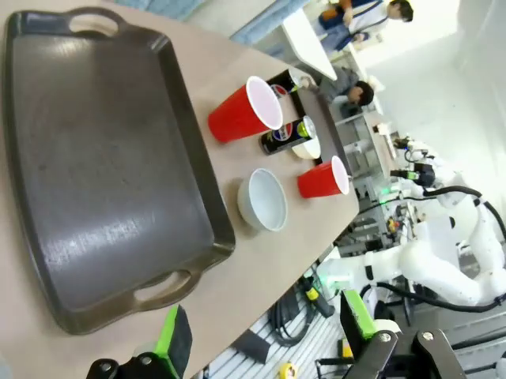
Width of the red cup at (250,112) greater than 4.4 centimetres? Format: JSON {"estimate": true}
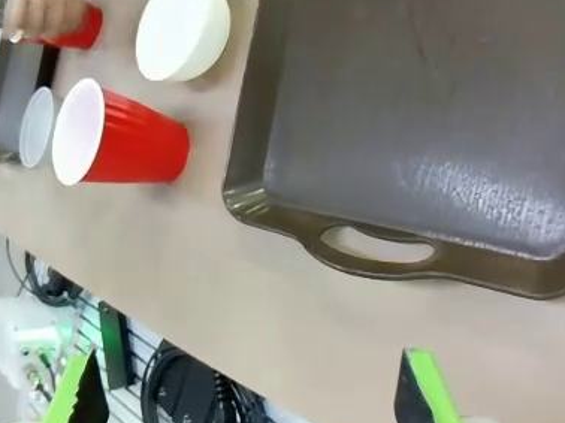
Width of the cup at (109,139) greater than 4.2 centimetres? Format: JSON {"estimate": true}
